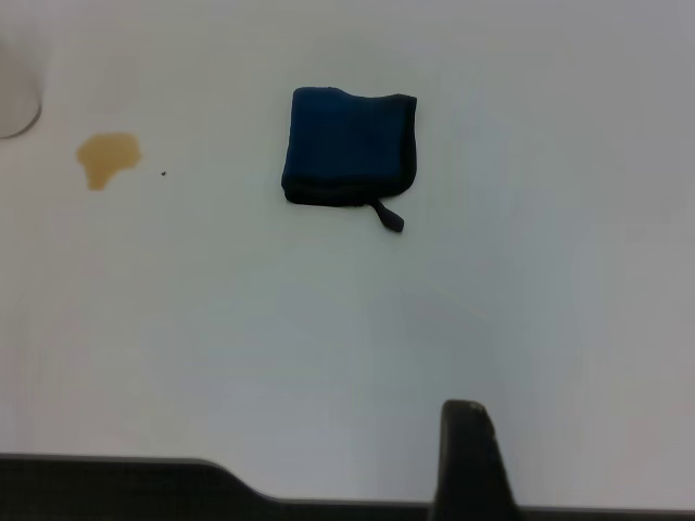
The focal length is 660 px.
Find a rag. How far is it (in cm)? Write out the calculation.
Location: (349, 147)
Edge pixels: (287, 148), (416, 165)
Apparent size = sqrt((416 - 287)**2 + (165 - 148)**2) = 130 px
Actual size ~ 11.2 cm
Distance from the camera = focal length * actual size / apparent size = 660 * 11.2 / 130 = 56.9 cm
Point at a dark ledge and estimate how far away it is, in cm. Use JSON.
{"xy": [109, 487], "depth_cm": 44.7}
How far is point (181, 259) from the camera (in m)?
0.53
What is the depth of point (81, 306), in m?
0.51
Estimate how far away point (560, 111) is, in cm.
59.8
